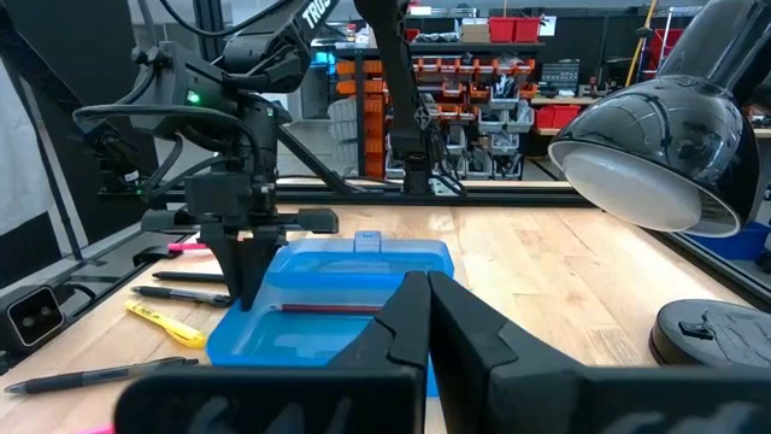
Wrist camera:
The forward distance from the fingertips along the gripper's pointing direction to the yellow highlighter is 21.6 centimeters.
The forward distance from the fingertips along the gripper's pointing direction to the black pen @ (74, 380) is 15.9 centimeters.
Measured left/right from the fingertips, the yellow highlighter sits 20.5 centimeters to the left.
To bring the tool in line with the black pen @ (74, 380), nudge it left.
According to the wrist camera, the yellow highlighter sits relative to the claw's center line at 18.3 centimeters down.
For the fingers to point right at the black pen @ (74, 380), the wrist-cam view says move down.
